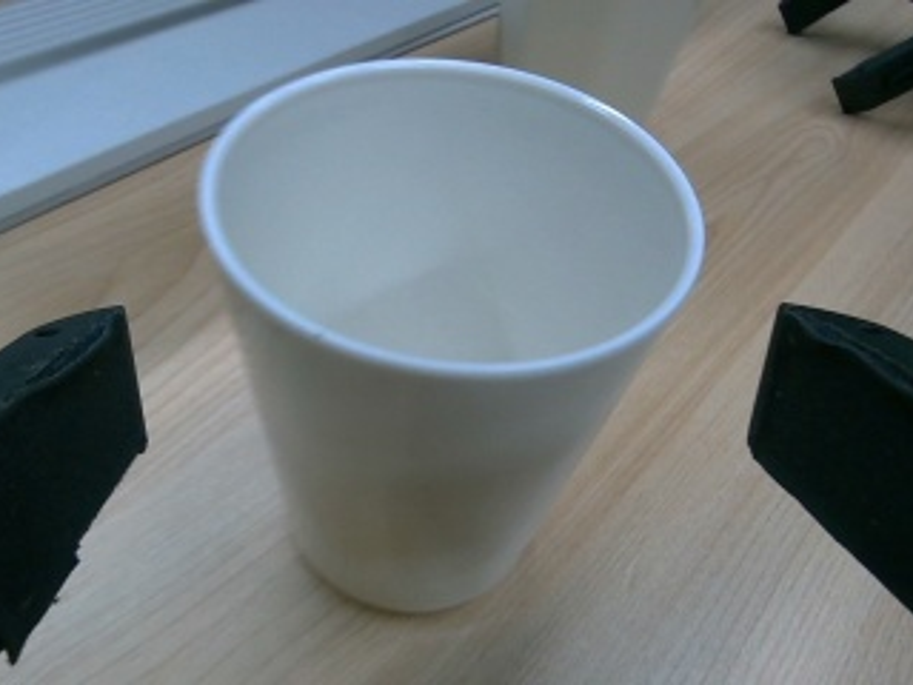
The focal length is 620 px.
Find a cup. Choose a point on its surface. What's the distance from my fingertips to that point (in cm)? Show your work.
Where the fingertips would meet: pixel (457, 353), depth ≈ 11.2 cm
Cup: pixel (597, 44), depth ≈ 23.3 cm
Ahead = object depth - fingertip depth = 23.3 - 11.2 = 12.1 cm
Right of the fingertips ≈ 6.4 cm
Down from the fingertips ≈ -11.5 cm
Straight-line distance = √(ahead² + right² + down²) = √(12.1² + 6.4² + (-11.5)²) = 17.9 cm
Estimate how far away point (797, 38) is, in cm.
38.7
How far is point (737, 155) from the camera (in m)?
0.294
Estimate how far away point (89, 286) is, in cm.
21.7
